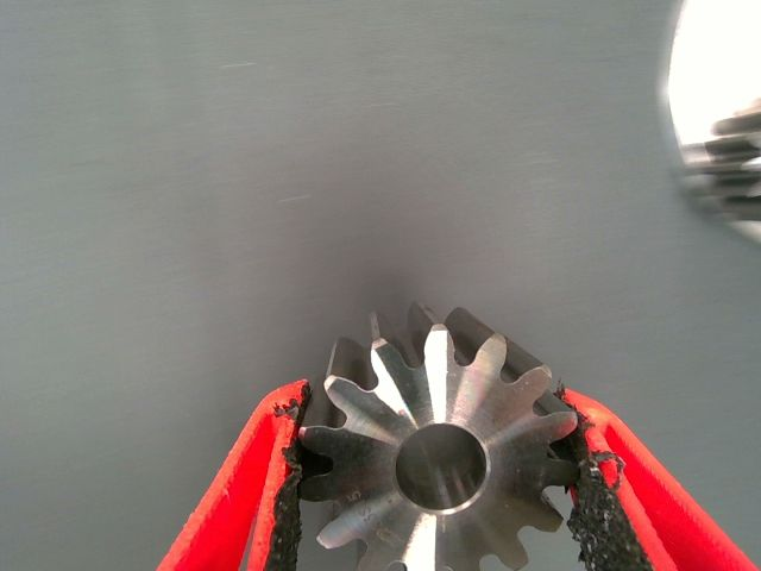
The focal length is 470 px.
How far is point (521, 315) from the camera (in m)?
0.180
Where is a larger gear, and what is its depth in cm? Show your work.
Location: (440, 458)
Endpoints: (301, 438), (560, 438)
Apparent span = 560 - 301 = 259 px
Actual span ~ 4.4 cm
Depth = focal length * actual span / apparent span = 470 * 4.4 / 259 = 8.0 cm
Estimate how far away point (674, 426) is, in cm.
19.8
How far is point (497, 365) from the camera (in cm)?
7.8
